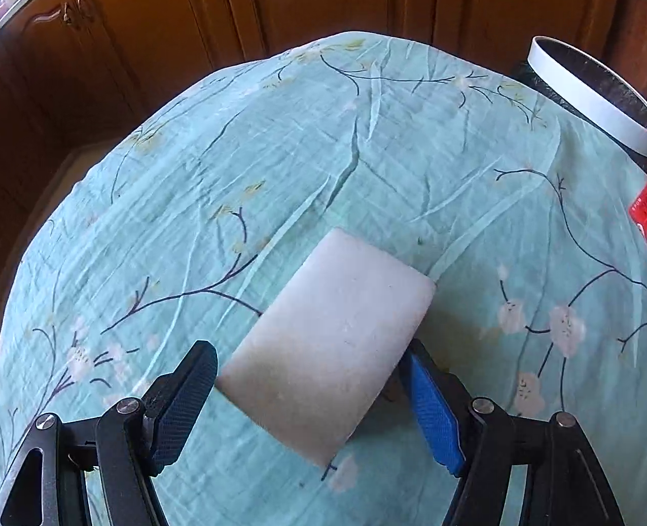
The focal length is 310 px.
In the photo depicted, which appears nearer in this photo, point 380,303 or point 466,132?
point 380,303

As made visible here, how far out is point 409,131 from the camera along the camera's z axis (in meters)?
0.191

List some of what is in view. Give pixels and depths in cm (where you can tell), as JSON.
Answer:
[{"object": "white bin", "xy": [594, 97]}, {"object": "white foam block", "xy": [335, 351], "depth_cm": 10.0}]

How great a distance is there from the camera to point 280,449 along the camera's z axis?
110 mm

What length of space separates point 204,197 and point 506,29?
738 millimetres

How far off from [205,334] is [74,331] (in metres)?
0.091

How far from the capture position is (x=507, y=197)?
0.161 m

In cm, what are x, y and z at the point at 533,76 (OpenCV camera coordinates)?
(22.9, -19.7, 23.4)

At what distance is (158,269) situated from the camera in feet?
0.506

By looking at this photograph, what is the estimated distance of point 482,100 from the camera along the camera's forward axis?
206 millimetres

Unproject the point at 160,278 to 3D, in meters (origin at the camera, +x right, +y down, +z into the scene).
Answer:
(-0.087, 0.008, 0.152)

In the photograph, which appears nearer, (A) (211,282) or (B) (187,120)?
(A) (211,282)

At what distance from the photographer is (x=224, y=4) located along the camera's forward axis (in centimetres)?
50.8

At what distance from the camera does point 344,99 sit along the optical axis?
212 millimetres

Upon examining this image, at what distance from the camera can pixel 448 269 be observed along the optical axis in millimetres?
143

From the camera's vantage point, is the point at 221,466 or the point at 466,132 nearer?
the point at 221,466

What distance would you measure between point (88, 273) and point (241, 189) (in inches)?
4.43

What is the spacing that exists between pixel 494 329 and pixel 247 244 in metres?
0.128
